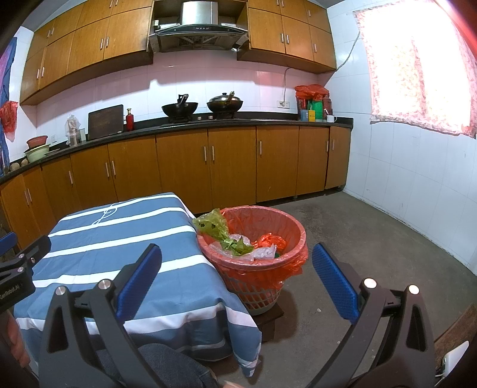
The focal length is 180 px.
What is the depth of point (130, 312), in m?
0.063
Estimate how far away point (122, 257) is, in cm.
34.8
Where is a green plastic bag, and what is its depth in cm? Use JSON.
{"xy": [212, 224], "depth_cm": 43.2}
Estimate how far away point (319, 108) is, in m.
1.784
